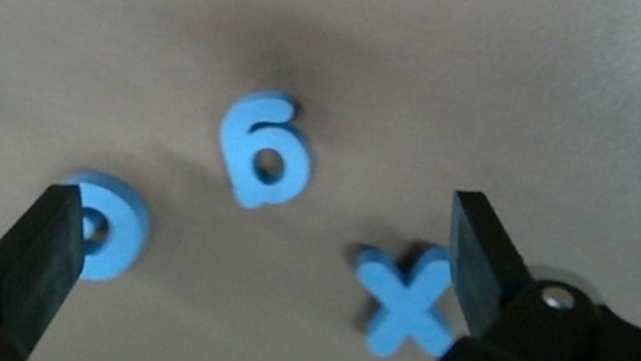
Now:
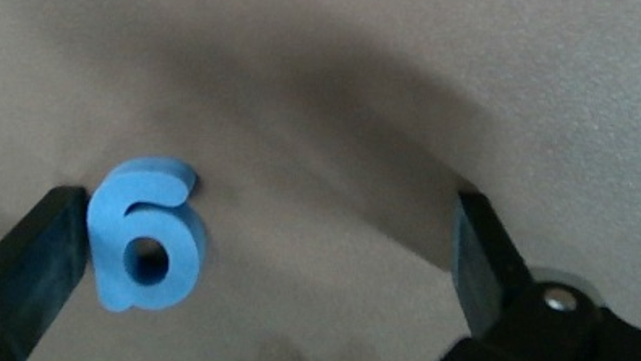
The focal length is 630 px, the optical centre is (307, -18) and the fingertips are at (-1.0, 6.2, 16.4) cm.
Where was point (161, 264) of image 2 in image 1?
[279, 168]
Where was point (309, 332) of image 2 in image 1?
[398, 209]
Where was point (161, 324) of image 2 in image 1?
[286, 214]
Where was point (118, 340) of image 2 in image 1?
[256, 234]
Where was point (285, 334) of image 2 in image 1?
[380, 213]
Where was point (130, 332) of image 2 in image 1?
[265, 223]
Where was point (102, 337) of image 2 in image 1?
[243, 233]
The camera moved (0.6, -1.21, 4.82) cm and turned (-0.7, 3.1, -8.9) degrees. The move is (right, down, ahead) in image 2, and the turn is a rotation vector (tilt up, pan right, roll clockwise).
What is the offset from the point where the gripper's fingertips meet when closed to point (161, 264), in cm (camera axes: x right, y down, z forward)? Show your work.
Match in image 1: (279, 168)
Lens distortion: small
With the camera's turn undone = (279, 168) rotated by (0.7, -3.1, 8.9) degrees = (217, 151)
Parallax in y = 151 − 264 = -113 px
Pixels from centre = 151 − (-18) = 169 px
Depth = (focal length × move down − pixels from centre × move ahead) ÷ parallax = (630 × (-1.21) − 169 × 4.82) ÷ (-113) = (-762.3 − 814.58) ÷ (-113) = -1576.88 ÷ (-113) = 14.0 cm
Right of the camera = (x − centre x) × depth ÷ focal length = (161 − 307) × 14.0 ÷ 630 = -3.2 cm
Down from the camera = (y − centre y) × depth ÷ focal length = (264 − (-18)) × 14.0 ÷ 630 = 6.3 cm
From the fingertips = (right, down, depth) − fingertips = (-3.2, 6.3, 14.0) − (-1.0, 6.2, 16.4) = (-2.2, 0.1, -2.4) cm
Is that point where the fingertips would close? maybe
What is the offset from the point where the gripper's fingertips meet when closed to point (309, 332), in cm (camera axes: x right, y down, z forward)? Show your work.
Match in image 1: (398, 209)
Lens distortion: small
With the camera's turn undone = (398, 209) rotated by (0.7, -3.1, 8.9) degrees = (328, 208)
Parallax in y = 208 − 332 = -124 px
Pixels from centre = 208 − (-18) = 226 px
Depth = (focal length × move down − pixels from centre × move ahead) ÷ parallax = (630 × (-1.21) − 226 × 4.82) ÷ (-124) = (-762.3 − 1089.32) ÷ (-124) = -1851.62 ÷ (-124) = 14.9 cm
Right of the camera = (x − centre x) × depth ÷ focal length = (309 − 307) × 14.9 ÷ 630 = 0.0 cm
Down from the camera = (y − centre y) × depth ÷ focal length = (332 − (-18)) × 14.9 ÷ 630 = 8.3 cm
From the fingertips = (right, down, depth) − fingertips = (0.0, 8.3, 14.9) − (-1.0, 6.2, 16.4) = (1.0, 2.1, -1.5) cm
Is that point where the fingertips would close? no
